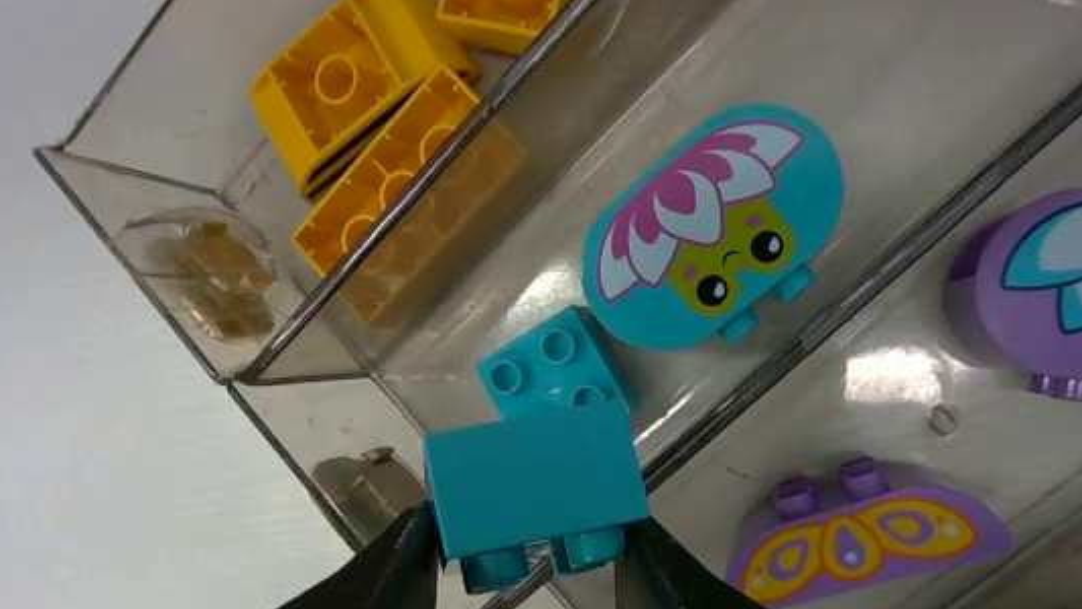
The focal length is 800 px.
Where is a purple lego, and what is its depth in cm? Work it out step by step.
Pixel: (1066, 291)
Edges: (1063, 191), (1063, 398)
Size in the image = 398 - 191 = 207 px
Real size ~ 4.3 cm
Distance = focal length * real size / size in the image = 800 * 4.3 / 207 = 16.6 cm
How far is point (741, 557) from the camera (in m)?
0.185
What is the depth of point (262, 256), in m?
0.223
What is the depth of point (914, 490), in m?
0.172
